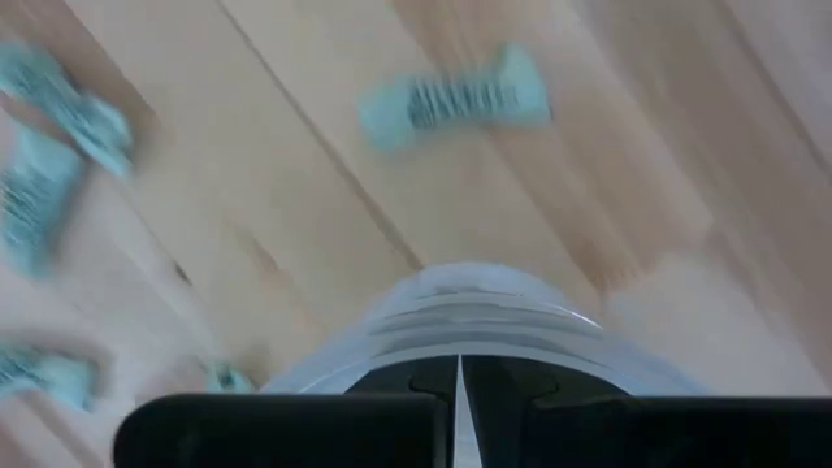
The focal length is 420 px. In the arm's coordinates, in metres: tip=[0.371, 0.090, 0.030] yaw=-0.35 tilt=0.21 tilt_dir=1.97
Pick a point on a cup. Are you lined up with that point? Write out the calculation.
Cup: pixel (475, 326)
Going straight down, the gripper lands at: (463, 265)
Gap right in the image: about 0.006 m
Gap up in the image: about 0.005 m (as if seen from straight overhead; perspective puts the point's pixel below the landing spot)
Image right, in the arm's axes = (cos(yaw), sin(yaw)) = (cos(-0.35), sin(-0.35)) = (0.939, -0.343)
Image up, in the arm's axes = (-sin(yaw), cos(yaw)) = (0.343, 0.939)
Move = gap right * image right + gap up * image up = 0.006 * (0.939, -0.343) + 0.005 * (0.343, 0.939) = (0.007, 0.003) m
New position = tip + move = (0.371, 0.090) + (0.007, 0.003) = (0.378, 0.093) m
Distance to move = sqrt(0.007^2 + 0.003^2) = 0.008 m
Lined up (within 0.02 m)? 0.008 < 0.02, so yes
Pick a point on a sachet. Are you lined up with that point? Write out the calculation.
Sachet: pixel (454, 99)
Going straight down, the gripper lands at: (463, 265)
Gap right in the image: about -0.004 m
Gap up in the image: about 0.057 m
Image right, in the arm's axes = (cos(yaw), sin(yaw)) = (cos(-0.35), sin(-0.35)) = (0.939, -0.343)
Image up, in the arm's axes = (-sin(yaw), cos(yaw)) = (0.343, 0.939)
Move = gap right * image right + gap up * image up = -0.004 * (0.939, -0.343) + 0.057 * (0.343, 0.939) = (0.016, 0.055) m
New position = tip + move = (0.371, 0.090) + (0.016, 0.055) = (0.387, 0.145) m
Distance to move = sqrt(0.016^2 + 0.055^2) = 0.057 m
Lined up (within 0.02 m)? 0.057 >= 0.02, so no
